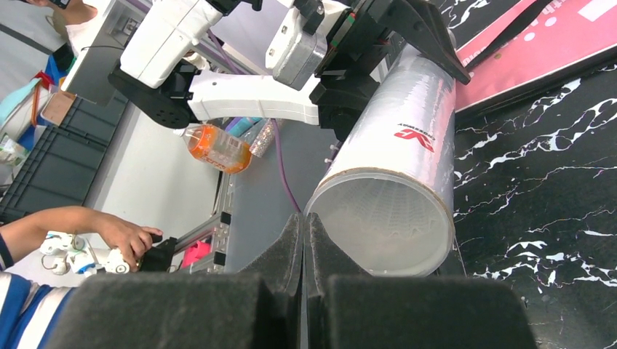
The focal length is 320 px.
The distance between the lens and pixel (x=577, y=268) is 11.3 inches.
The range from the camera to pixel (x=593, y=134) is 12.5 inches.
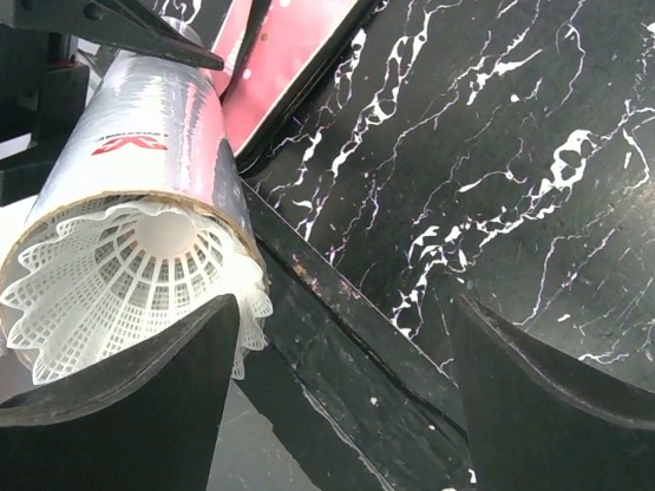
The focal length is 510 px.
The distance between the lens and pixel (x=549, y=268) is 13.9 inches.
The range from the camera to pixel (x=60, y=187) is 5.2 inches.
